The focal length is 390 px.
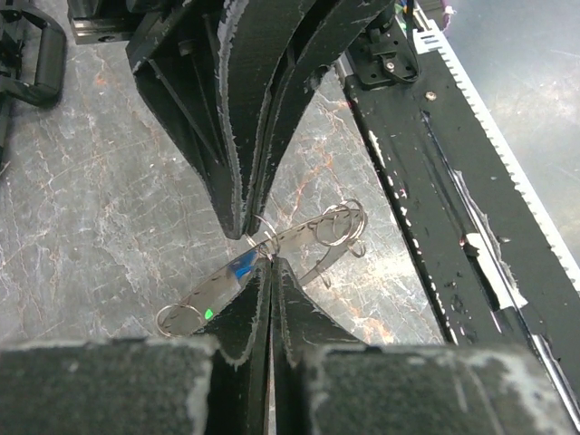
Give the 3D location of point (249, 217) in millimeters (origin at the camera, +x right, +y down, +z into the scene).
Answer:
(-17, 0, 162)

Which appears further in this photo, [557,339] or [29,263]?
[29,263]

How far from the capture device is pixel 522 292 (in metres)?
0.336

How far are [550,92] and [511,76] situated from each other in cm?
4.2

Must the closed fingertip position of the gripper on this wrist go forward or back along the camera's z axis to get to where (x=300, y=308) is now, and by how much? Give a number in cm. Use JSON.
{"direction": "back", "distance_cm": 5.2}

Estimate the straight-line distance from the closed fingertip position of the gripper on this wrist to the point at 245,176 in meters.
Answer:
0.036

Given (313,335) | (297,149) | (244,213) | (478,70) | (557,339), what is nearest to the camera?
(313,335)

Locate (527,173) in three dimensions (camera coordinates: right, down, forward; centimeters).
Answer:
(22.9, -4.2, 38.3)

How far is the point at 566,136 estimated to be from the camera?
39.9cm

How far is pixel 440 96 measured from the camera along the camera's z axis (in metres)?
0.423

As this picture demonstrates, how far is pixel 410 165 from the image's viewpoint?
0.393m

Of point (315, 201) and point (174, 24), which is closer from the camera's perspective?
point (174, 24)

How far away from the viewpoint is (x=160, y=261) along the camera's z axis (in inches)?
14.04

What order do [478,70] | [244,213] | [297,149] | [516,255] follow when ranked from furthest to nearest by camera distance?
[478,70], [297,149], [516,255], [244,213]

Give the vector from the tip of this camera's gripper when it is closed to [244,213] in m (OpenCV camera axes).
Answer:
(-0.011, -0.021, 0.008)

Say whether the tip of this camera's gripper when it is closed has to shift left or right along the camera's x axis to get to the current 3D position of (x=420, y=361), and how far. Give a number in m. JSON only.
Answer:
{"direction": "right", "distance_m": 0.018}

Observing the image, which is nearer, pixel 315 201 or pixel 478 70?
pixel 315 201

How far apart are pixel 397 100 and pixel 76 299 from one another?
37.4cm

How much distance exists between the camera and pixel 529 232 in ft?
1.174

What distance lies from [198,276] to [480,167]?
11.37 inches

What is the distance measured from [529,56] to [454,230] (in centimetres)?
23.9

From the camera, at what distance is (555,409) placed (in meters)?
0.031

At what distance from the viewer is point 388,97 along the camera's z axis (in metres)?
0.426

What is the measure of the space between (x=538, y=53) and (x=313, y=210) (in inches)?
12.65

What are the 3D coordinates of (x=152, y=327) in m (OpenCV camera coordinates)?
(-0.118, 0.095, 0.332)

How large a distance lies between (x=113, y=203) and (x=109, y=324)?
119mm

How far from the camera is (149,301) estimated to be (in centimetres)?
34.2
